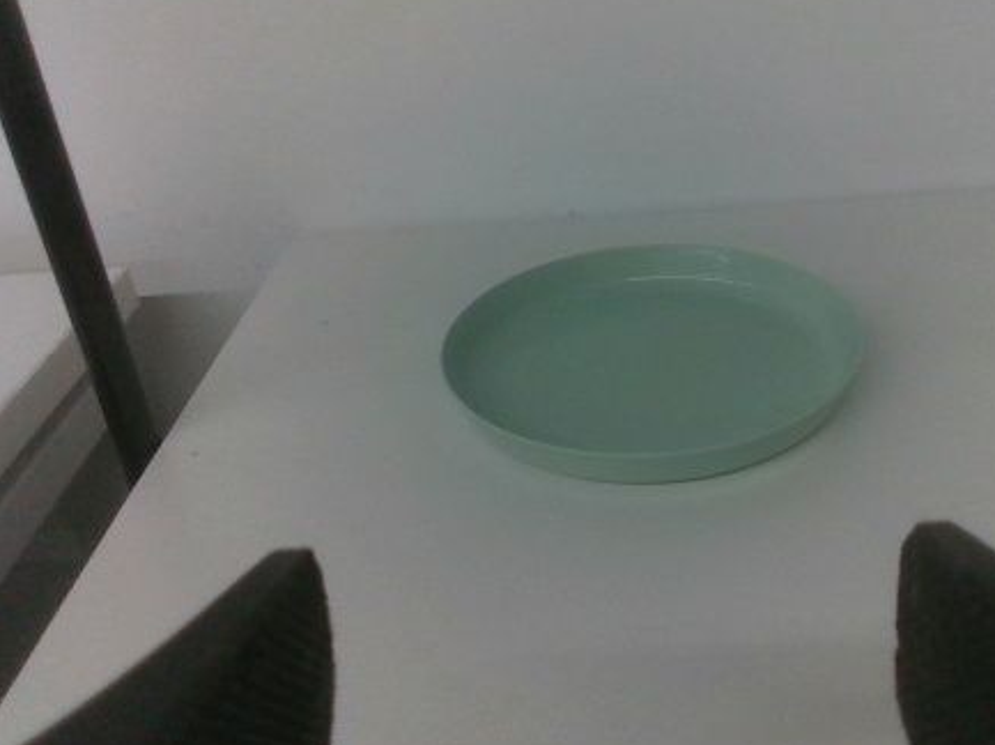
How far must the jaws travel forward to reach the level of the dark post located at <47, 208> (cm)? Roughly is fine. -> The dark post located at <47, 208>: 29cm.
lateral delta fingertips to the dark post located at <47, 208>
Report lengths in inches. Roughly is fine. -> 8in left, roughly.
